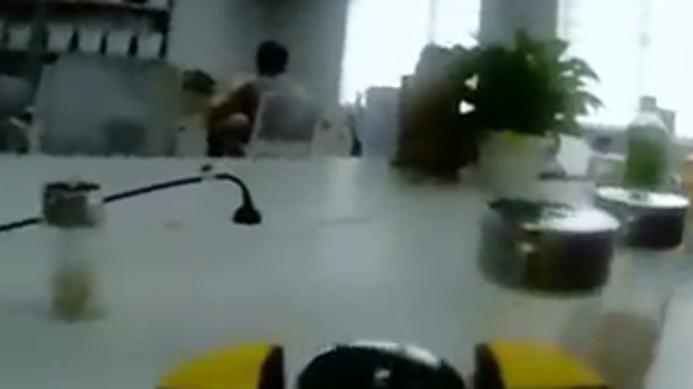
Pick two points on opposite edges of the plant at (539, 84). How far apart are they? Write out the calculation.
Physical size ≈ 27.1 cm
Opposite edges: (469, 77), (588, 89)
Size in the image = √((588 - 469)² + (89 - 77)²) = 120 px
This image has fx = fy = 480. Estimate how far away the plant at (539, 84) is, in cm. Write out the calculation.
Distance from the camera = focal length × physical size / size in the image = 480 × 27.1 / 120 = 108.4 cm
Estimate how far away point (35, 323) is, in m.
0.23
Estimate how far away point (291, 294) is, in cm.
37.2
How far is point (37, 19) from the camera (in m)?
3.83
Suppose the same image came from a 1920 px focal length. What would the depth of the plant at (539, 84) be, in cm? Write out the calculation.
Distance from the camera = focal length × physical size / size in the image = 1920 × 27.1 / 120 = 433.6 cm
